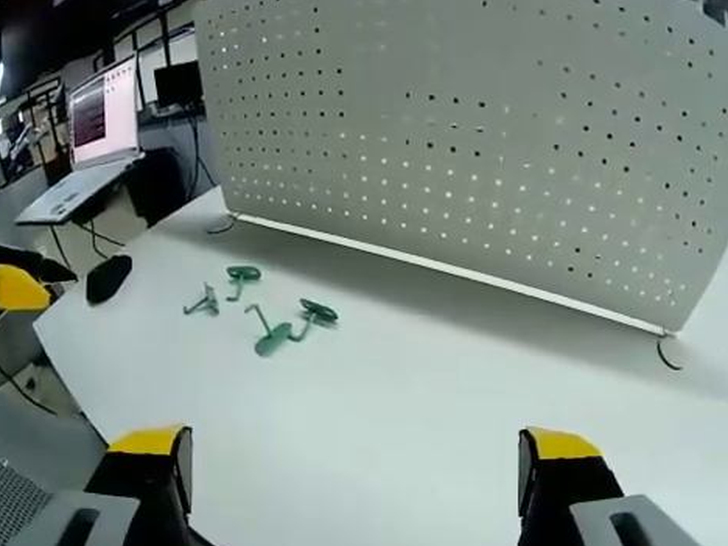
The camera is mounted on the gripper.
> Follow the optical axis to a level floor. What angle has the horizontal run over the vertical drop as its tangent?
52°
